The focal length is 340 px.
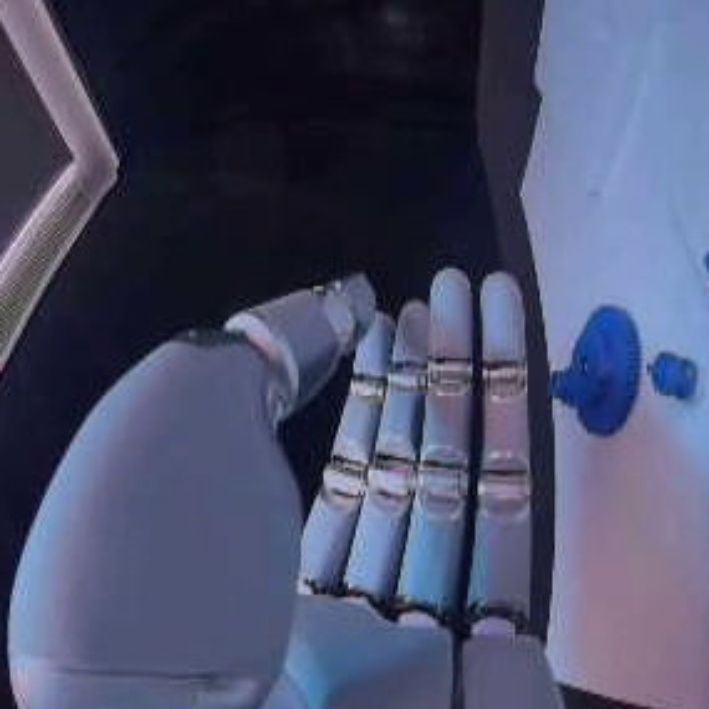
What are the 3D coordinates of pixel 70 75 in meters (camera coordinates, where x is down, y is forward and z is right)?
(-0.958, 0.882, -1.054)

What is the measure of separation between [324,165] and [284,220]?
0.176 meters

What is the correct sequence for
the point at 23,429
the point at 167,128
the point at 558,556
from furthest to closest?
the point at 167,128, the point at 23,429, the point at 558,556

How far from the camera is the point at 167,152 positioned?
1092 millimetres

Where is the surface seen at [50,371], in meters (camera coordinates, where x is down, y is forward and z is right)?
(0.023, 0.807, -0.973)

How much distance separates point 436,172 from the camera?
80.3 centimetres

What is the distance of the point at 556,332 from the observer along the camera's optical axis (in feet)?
0.805

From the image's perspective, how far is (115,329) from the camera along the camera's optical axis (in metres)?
0.807

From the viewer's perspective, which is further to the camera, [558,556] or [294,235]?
[294,235]

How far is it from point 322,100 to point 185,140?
55.1cm

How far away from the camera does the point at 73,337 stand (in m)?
0.838

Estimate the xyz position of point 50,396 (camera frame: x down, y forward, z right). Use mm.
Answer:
(87, 771, -934)

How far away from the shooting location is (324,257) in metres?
0.756

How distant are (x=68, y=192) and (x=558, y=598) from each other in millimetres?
1661

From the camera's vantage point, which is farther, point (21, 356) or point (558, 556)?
point (21, 356)

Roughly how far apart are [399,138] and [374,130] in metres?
0.076

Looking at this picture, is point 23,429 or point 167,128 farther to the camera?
point 167,128

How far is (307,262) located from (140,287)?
1.677 ft

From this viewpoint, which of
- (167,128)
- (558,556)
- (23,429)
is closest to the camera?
(558,556)

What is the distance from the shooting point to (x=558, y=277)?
0.250m

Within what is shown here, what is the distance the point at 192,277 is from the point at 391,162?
1.864 ft

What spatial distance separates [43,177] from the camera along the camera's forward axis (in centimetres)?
93.8

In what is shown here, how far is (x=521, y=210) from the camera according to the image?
1.147 feet
